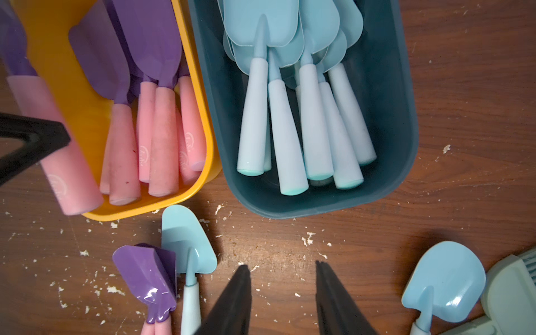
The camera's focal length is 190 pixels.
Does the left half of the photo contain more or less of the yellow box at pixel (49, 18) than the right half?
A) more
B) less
A
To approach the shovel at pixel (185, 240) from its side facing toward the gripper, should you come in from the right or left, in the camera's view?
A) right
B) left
A
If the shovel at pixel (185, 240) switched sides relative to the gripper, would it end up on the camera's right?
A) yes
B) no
A
